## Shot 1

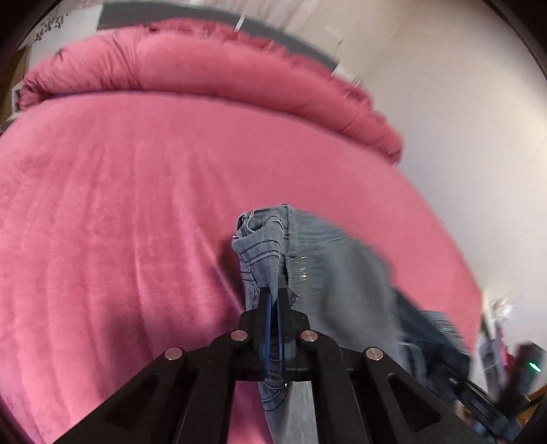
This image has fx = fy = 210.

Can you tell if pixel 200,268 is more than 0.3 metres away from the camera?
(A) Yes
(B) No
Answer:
(B) No
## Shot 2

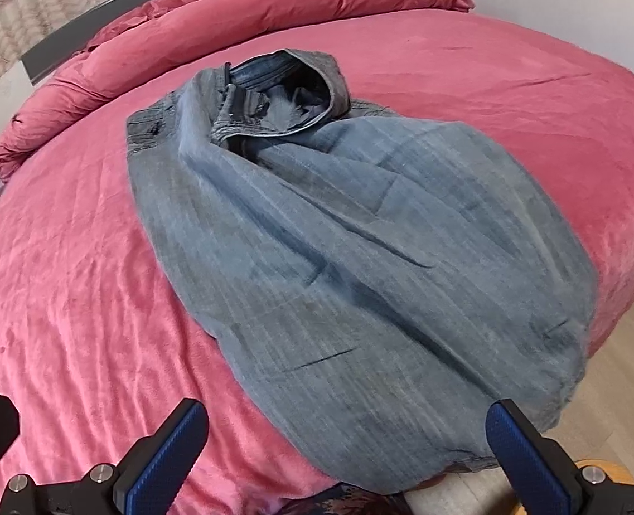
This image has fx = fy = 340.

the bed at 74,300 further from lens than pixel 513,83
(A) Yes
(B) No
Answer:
(B) No
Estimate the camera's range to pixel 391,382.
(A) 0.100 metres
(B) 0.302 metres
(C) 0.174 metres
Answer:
(C) 0.174 metres
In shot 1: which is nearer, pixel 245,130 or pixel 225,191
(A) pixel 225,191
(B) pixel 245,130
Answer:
(A) pixel 225,191
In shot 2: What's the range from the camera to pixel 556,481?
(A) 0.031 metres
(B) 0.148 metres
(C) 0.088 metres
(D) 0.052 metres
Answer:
(D) 0.052 metres
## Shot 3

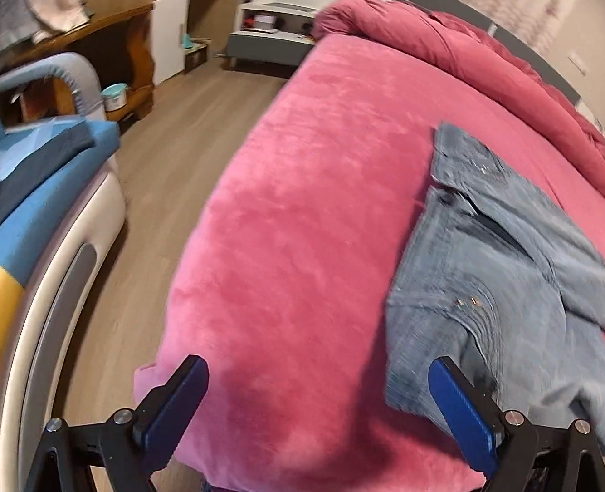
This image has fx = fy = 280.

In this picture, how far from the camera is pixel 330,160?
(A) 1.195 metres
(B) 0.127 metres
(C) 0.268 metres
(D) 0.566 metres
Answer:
(C) 0.268 metres
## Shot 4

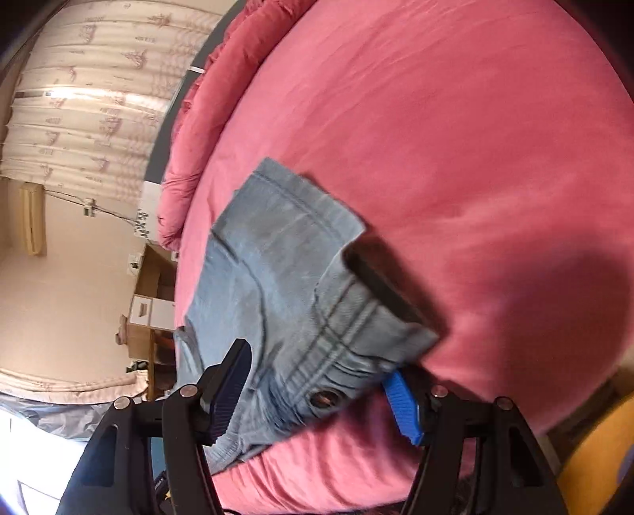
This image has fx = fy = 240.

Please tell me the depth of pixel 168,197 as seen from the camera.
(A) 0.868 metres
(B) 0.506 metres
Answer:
(A) 0.868 metres
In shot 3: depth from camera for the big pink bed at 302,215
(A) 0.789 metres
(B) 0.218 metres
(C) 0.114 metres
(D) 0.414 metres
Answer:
(B) 0.218 metres
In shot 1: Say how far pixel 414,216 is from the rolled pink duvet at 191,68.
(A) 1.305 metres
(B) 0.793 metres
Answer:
(B) 0.793 metres
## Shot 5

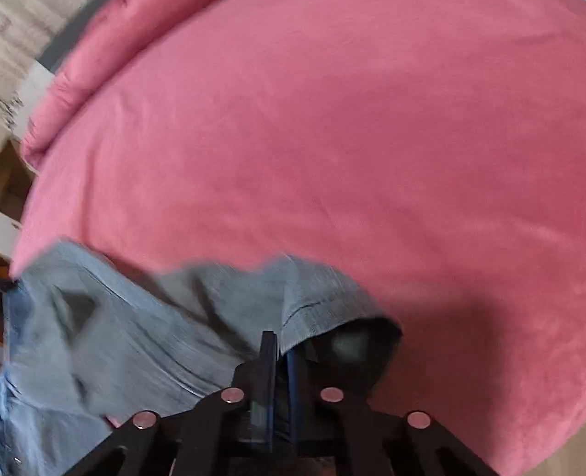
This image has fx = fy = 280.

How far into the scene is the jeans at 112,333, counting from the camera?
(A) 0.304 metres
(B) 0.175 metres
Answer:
(B) 0.175 metres
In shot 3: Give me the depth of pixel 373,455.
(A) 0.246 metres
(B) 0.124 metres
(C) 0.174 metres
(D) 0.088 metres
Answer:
(B) 0.124 metres
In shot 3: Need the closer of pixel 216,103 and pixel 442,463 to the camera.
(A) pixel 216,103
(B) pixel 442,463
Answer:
(B) pixel 442,463
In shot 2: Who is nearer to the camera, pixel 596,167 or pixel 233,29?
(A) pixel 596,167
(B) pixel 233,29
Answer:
(A) pixel 596,167
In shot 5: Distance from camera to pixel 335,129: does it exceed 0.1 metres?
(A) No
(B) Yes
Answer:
(B) Yes
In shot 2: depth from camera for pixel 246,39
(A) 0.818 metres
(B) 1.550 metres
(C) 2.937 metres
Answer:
(A) 0.818 metres
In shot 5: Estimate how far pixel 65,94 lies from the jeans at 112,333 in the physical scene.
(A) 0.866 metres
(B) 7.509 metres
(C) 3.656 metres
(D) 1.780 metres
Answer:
(A) 0.866 metres
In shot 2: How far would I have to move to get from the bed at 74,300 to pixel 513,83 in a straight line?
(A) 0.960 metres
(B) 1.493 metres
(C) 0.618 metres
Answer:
(C) 0.618 metres
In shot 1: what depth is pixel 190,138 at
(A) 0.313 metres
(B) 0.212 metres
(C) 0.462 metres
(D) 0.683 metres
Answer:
(A) 0.313 metres
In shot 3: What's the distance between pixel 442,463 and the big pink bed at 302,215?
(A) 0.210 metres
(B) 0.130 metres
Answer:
(A) 0.210 metres
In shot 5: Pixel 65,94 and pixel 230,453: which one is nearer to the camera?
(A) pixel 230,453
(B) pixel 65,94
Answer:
(A) pixel 230,453
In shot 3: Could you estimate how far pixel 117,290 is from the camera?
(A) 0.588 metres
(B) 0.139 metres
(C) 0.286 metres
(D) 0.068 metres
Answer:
(A) 0.588 metres
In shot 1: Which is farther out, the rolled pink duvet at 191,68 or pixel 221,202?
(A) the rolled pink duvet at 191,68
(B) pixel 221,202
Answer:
(A) the rolled pink duvet at 191,68
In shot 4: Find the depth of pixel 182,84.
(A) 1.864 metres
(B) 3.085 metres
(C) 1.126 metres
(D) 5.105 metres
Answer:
(C) 1.126 metres
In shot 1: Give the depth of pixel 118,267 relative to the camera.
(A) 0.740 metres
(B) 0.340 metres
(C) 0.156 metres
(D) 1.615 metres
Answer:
(C) 0.156 metres
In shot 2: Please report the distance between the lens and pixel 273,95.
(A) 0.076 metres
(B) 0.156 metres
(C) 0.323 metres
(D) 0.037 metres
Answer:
(C) 0.323 metres
